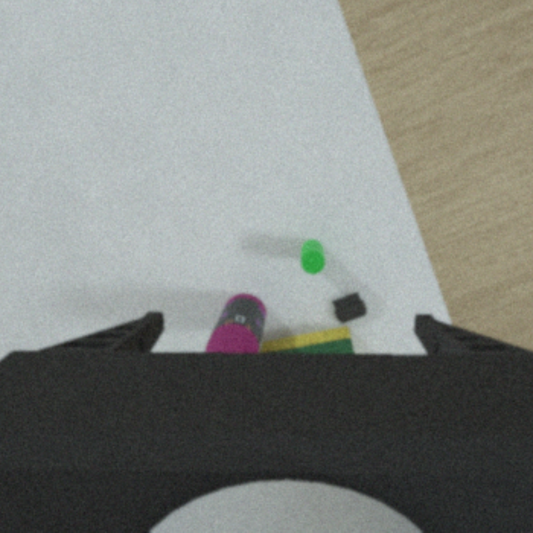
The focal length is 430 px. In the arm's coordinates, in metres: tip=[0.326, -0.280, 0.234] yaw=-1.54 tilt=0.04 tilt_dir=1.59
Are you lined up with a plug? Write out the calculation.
Plug: pixel (349, 308)
Spot straight below the gripper: (301, 197)
Offset right in the image ~ 0.057 m
Offset up in the image ~ -0.124 m
Image right, in the arm's axes = (cos(yaw), sin(yaw)) = (cos(-1.54), sin(-1.54)) = (0.031, -1.000)
Image up, in the arm's axes = (-sin(yaw), cos(yaw)) = (1.000, 0.031)
Move = offset right * image right + offset up * image up = 0.057 * (0.031, -1.000) + (-0.124) * (1.000, 0.031) = (-0.122, -0.061) m
Target = tip + move = (0.326, -0.280) + (-0.122, -0.061) = (0.204, -0.341) m
Distance to move = sqrt((-0.122)**2 + (-0.061)**2) = 0.136 m
Lined up (within 0.02 m)? 0.136 >= 0.02, so no
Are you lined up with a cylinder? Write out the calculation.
Cylinder: pixel (312, 256)
Spot straight below the gripper: (301, 197)
Offset right in the image ~ 0.013 m
Offset up in the image ~ -0.052 m
Image right, in the arm's axes = (cos(yaw), sin(yaw)) = (cos(-1.54), sin(-1.54)) = (0.031, -1.000)
Image up, in the arm's axes = (-sin(yaw), cos(yaw)) = (1.000, 0.031)
Move = offset right * image right + offset up * image up = 0.013 * (0.031, -1.000) + (-0.052) * (1.000, 0.031) = (-0.052, -0.015) m
Target = tip + move = (0.326, -0.280) + (-0.052, -0.015) = (0.274, -0.295) m
Distance to move = sqrt((-0.052)**2 + (-0.015)**2) = 0.054 m
Lined up (within 0.02 m)? 0.054 >= 0.02, so no
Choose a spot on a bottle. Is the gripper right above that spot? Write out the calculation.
Bottle: pixel (239, 325)
Spot straight below the gripper: (301, 197)
Offset right in the image ~ -0.056 m
Offset up in the image ~ -0.112 m
Image right, in the arm's axes = (cos(yaw), sin(yaw)) = (cos(-1.54), sin(-1.54)) = (0.031, -1.000)
Image up, in the arm's axes = (-sin(yaw), cos(yaw)) = (1.000, 0.031)
Move = offset right * image right + offset up * image up = -0.056 * (0.031, -1.000) + (-0.112) * (1.000, 0.031) = (-0.114, 0.053) m
Target = tip + move = (0.326, -0.280) + (-0.114, 0.053) = (0.212, -0.227) m
Distance to move = sqrt((-0.114)**2 + 0.053**2) = 0.126 m
Lined up (within 0.02 m)? 0.126 >= 0.02, so no
